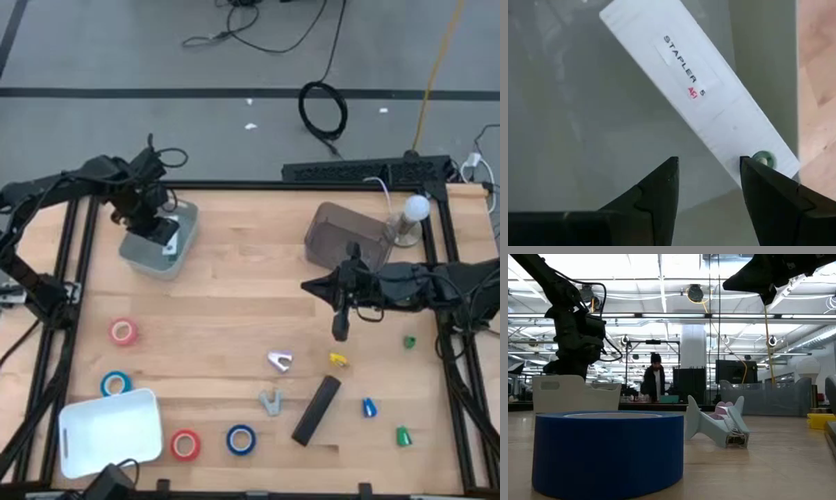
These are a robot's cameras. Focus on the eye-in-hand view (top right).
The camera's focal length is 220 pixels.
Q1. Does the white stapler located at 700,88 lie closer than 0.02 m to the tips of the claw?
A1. no

